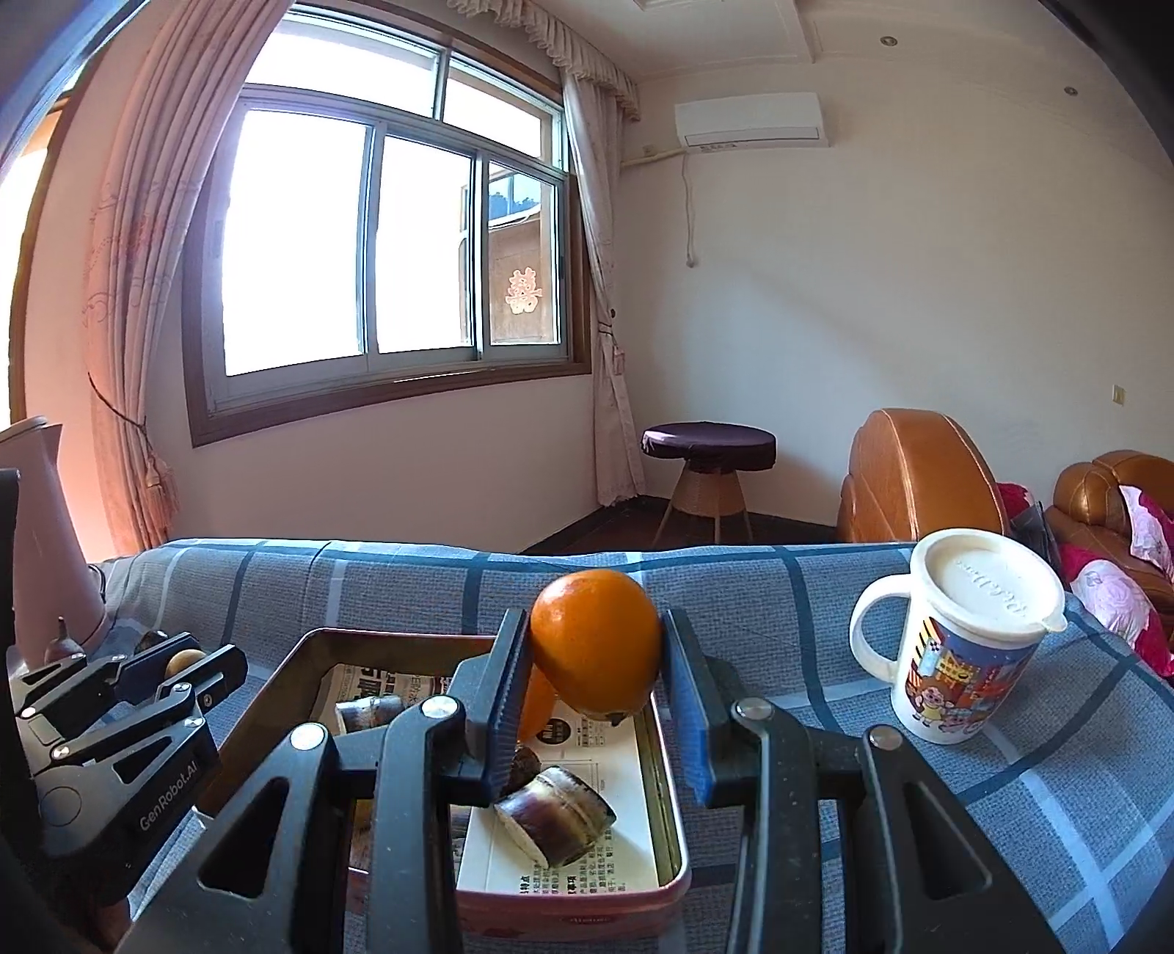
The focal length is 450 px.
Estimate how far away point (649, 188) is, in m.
2.079
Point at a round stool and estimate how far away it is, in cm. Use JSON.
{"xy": [709, 455], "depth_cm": 181.2}
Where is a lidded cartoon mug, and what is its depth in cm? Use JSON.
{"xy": [965, 635], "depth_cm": 14.7}
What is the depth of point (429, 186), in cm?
132.5
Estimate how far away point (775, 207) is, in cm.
181.4
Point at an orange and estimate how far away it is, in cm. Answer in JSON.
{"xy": [595, 642], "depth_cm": 10.3}
